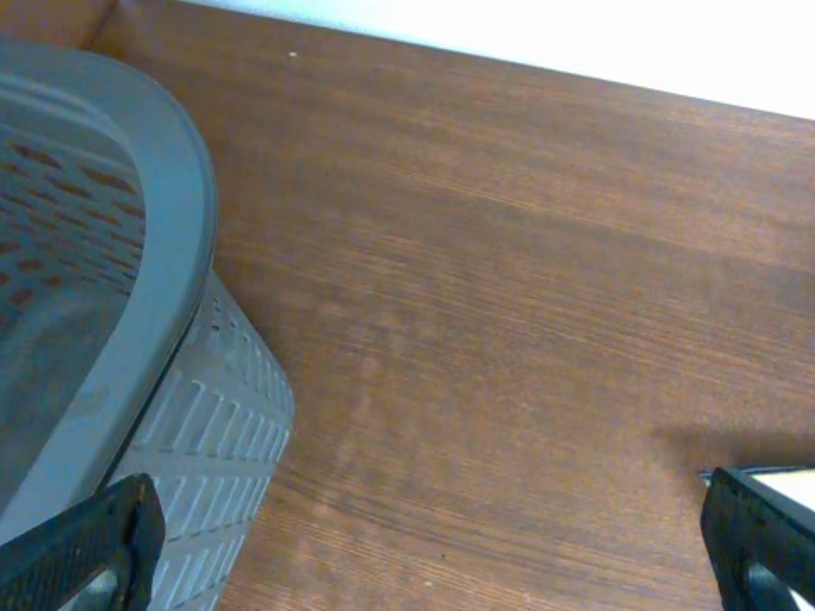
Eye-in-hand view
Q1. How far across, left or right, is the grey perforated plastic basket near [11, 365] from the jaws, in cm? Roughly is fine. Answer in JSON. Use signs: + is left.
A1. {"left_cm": 31}

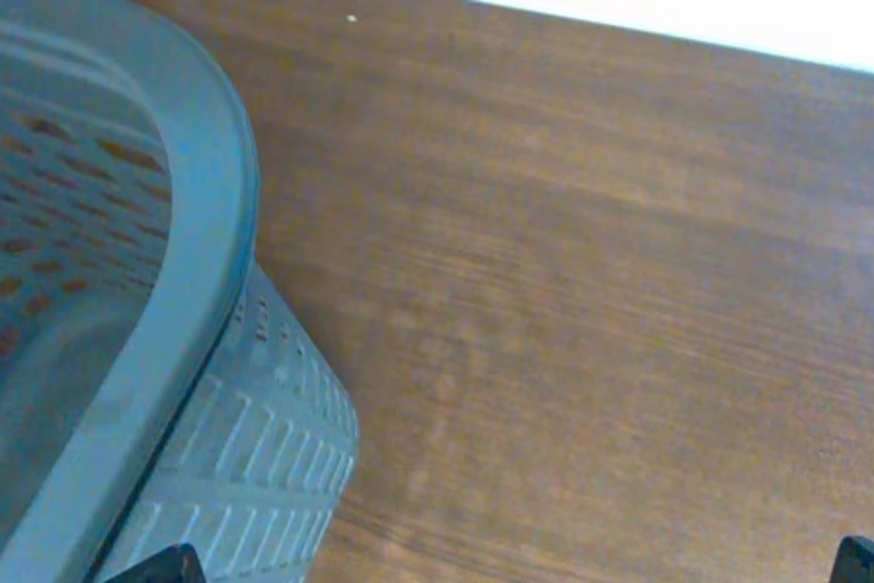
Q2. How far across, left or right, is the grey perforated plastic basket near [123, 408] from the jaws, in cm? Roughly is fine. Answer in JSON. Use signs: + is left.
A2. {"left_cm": 8}

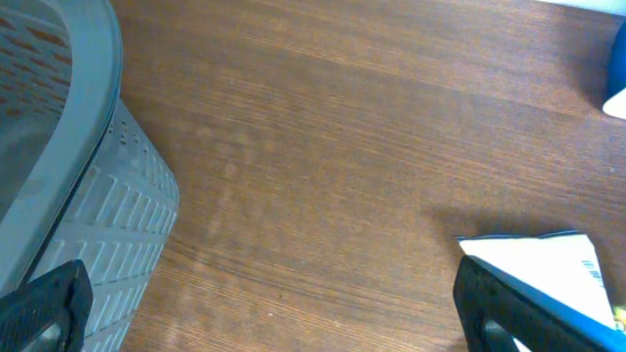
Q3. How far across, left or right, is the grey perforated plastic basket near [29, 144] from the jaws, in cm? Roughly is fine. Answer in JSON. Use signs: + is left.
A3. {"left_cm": 28}

